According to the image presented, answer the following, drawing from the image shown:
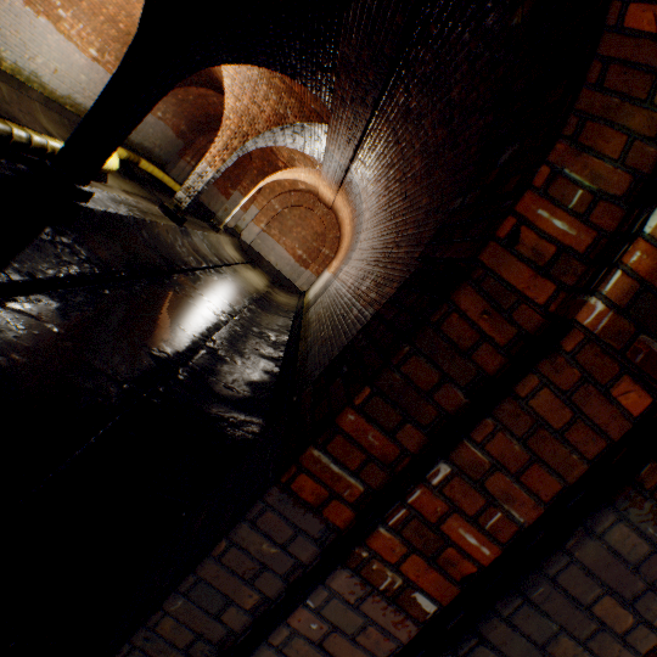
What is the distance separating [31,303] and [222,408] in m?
2.34

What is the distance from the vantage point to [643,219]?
111 cm

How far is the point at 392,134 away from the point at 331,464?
20.5 ft

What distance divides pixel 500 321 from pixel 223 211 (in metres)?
15.8

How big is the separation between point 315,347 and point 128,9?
35.5ft

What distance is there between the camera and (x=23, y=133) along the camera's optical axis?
20.2ft

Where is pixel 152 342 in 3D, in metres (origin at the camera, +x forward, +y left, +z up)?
(5.34, 2.44, -0.18)

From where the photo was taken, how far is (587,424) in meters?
1.21

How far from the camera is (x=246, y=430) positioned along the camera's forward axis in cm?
446

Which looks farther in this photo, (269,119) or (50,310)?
(269,119)

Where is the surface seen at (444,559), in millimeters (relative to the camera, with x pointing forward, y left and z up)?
(1273, -368, -730)

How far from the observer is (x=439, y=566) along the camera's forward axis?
4.19ft

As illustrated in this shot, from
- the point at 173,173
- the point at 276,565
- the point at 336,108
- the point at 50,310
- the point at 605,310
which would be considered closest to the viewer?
the point at 605,310

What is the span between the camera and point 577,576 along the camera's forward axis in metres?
1.19

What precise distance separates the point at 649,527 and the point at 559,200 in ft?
3.25

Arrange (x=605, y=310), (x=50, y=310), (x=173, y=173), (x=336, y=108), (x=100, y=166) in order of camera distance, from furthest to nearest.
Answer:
(x=173, y=173) > (x=336, y=108) > (x=100, y=166) > (x=50, y=310) > (x=605, y=310)

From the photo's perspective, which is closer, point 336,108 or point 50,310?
point 50,310

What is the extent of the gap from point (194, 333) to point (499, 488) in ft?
20.2

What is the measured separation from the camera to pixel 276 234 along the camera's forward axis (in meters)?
20.8

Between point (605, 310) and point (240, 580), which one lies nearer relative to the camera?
point (605, 310)

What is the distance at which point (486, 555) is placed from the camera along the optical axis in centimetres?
128

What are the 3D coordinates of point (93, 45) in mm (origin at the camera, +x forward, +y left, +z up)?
(10560, 6648, 7991)

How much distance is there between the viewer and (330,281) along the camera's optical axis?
13040 mm
